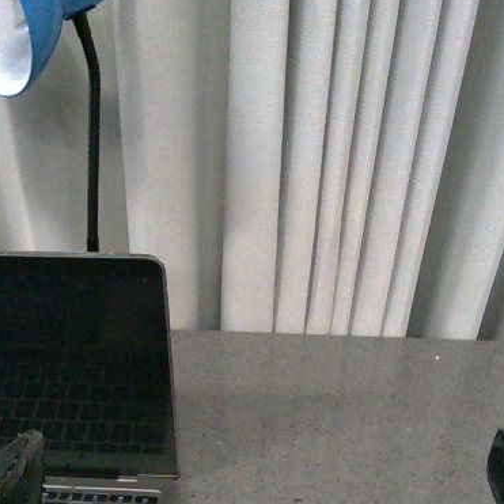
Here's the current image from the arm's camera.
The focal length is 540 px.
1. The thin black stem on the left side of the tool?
Yes
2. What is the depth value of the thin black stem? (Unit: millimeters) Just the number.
412
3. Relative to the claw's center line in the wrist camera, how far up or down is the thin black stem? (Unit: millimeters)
67 up
